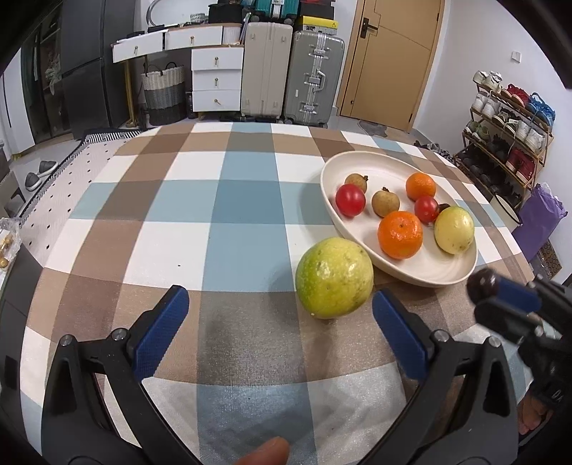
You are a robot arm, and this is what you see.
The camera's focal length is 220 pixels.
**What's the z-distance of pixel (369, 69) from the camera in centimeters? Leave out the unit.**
154.6

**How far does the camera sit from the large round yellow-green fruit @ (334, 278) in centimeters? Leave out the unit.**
11.0

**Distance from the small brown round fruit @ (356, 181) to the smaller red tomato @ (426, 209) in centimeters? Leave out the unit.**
8.7

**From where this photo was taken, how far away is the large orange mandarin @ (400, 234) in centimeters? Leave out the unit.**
15.7

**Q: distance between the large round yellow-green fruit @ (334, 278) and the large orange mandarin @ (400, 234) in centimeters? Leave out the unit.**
8.5

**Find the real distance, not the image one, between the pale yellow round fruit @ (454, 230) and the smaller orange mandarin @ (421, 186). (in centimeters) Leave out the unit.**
7.4

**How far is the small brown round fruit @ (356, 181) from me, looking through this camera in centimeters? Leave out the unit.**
21.2

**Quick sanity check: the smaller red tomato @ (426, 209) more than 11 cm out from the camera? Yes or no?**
yes

